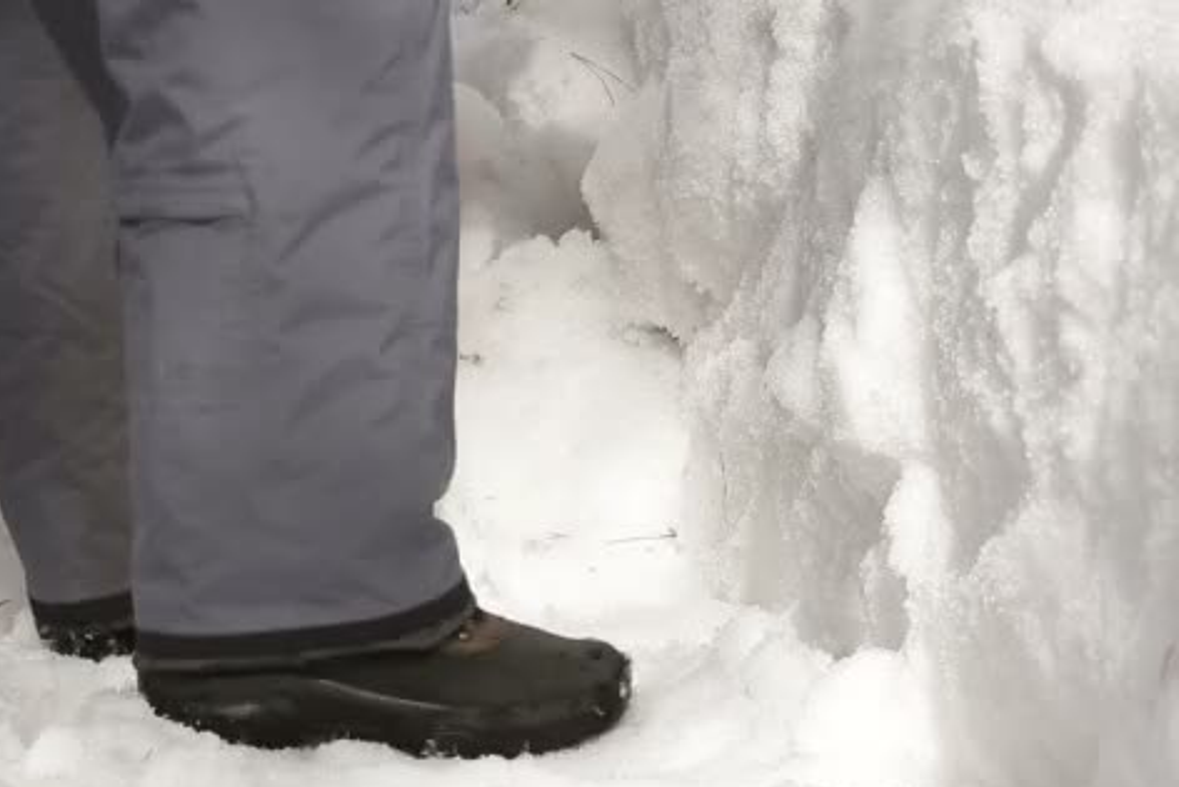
<question>Identify whichever of the point at (523,495) and the boot sole at pixel (383,718) lies farther from the camera. Reply in plain English.</question>
<answer>The point at (523,495) is deeper.</answer>
<question>Let me know the depth of the black winter boot at pixel (413,698). Reply in plain English.</question>
<answer>It's 1.54 m away.</answer>
<question>distance from camera to the point at (723,73)? Reply in plain English.</question>
<answer>1.89 m from the camera.</answer>
<question>What distance separates the point at (286,553) from the camera? Reply in plain English.</question>
<answer>Approximately 1.50 m.</answer>
<question>camera to the point at (795,510) distance pls
Reply in plain English.</question>
<answer>Around 1.71 m.</answer>
<question>Tell me the distance between the boot sole at pixel (383,718) and the black winter boot at pixel (413,698). Reply in plain English.</question>
<answer>That's roughly 0.02 m.</answer>
